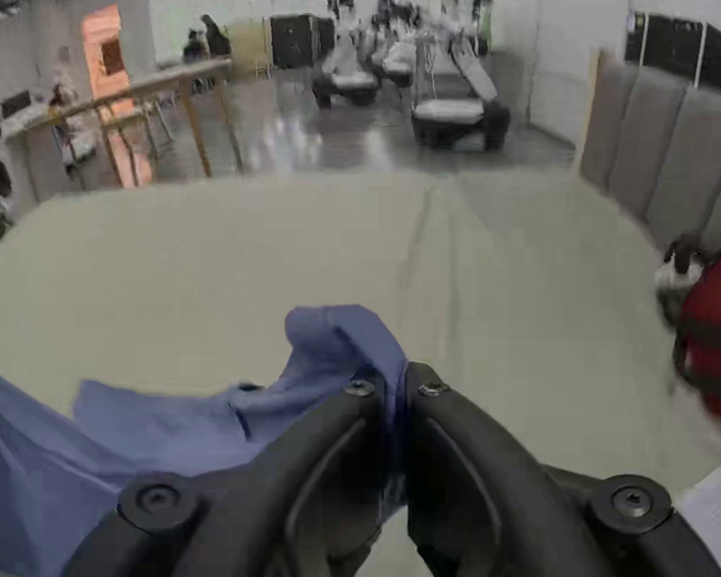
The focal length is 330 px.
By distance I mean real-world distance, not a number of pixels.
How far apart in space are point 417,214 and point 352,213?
0.140m

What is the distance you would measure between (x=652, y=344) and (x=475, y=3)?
2135mm

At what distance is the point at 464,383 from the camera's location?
1.261ft

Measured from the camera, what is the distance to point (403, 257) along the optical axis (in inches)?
22.52

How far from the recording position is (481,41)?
1703 millimetres

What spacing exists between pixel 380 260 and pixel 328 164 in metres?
1.759

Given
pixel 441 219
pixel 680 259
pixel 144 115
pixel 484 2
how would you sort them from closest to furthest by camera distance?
1. pixel 680 259
2. pixel 441 219
3. pixel 484 2
4. pixel 144 115

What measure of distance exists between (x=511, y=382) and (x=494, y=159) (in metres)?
2.070

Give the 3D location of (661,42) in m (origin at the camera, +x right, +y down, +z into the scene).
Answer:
(3.246, -2.510, 1.785)

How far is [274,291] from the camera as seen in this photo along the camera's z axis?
531 millimetres

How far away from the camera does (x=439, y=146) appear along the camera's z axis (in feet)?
6.914

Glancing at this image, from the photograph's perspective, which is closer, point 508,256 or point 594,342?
point 594,342

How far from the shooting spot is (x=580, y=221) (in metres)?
0.604

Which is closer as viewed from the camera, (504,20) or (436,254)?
(436,254)

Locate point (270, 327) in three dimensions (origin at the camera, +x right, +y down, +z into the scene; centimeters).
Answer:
(-13.1, 5.9, 47.4)

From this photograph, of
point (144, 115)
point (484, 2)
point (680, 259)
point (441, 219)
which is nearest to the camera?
point (680, 259)

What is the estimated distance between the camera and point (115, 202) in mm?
838

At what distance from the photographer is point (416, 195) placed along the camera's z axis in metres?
0.737

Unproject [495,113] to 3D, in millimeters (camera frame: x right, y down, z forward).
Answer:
(908, -1161, 1875)

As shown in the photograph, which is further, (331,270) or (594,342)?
(331,270)

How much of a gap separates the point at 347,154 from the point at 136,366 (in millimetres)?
2149

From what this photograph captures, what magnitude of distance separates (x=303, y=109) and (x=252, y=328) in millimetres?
3757

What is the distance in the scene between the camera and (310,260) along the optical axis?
0.585m
